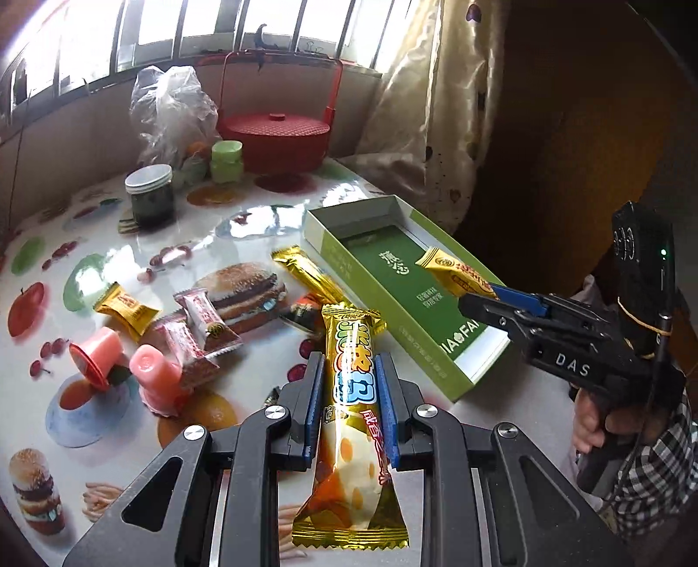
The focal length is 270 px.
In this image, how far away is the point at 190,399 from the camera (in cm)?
16.3

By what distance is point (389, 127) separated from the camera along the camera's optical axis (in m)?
0.68

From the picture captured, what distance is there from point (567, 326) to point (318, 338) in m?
0.19

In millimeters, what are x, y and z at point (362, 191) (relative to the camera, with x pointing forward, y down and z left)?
(434, -173, -26)

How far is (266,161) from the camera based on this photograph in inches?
15.73

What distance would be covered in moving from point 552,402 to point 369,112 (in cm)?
82.9

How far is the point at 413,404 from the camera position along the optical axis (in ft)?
0.28

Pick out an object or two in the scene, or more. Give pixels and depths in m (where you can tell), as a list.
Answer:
- packet (454, 270): 0.178 m
- clear plastic bag (175, 104)
- white lid (149, 176): 0.251 m
- green box (436, 322): 0.264 m
- red lidded basket (275, 134): 0.370 m
- long gold snack bar (349, 393): 0.099 m

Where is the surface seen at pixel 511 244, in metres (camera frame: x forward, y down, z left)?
(0.852, -0.181, -0.611)

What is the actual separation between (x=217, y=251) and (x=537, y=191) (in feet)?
3.11

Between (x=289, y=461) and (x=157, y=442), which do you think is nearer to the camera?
(x=289, y=461)

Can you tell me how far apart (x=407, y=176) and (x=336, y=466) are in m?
0.71

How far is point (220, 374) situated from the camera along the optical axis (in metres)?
0.18

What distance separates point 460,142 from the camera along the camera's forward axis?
0.60 m

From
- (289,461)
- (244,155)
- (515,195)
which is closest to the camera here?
(289,461)

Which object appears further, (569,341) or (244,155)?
(244,155)

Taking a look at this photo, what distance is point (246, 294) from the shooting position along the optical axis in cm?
24.0

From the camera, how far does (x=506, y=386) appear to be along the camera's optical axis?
0.22m
